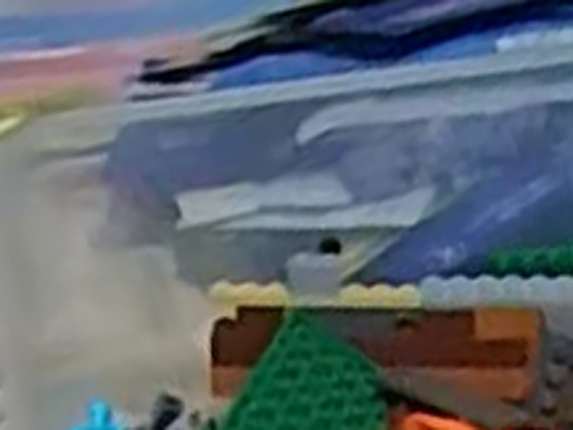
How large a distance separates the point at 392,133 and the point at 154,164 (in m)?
0.107

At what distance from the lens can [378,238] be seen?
58.6 cm

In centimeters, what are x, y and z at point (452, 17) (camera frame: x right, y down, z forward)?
(6.9, -8.2, 69.0)

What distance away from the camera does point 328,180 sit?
1.975 ft

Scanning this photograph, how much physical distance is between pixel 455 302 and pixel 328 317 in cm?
3.9

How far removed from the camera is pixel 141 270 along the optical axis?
63.9 cm

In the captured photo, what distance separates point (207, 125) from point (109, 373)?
111 millimetres

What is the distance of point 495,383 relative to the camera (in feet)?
1.673

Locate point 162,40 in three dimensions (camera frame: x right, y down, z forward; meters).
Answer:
(-0.057, -0.080, 0.775)

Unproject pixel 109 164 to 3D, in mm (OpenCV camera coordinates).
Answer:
(-69, -20, 668)

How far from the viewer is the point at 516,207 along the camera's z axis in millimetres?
567

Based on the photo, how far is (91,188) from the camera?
0.666 metres

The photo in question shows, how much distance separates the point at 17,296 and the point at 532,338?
215 mm

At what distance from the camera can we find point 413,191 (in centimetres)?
57.9

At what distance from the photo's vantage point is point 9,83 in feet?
2.598

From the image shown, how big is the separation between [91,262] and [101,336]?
0.191ft

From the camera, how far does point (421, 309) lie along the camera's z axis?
52.1 centimetres
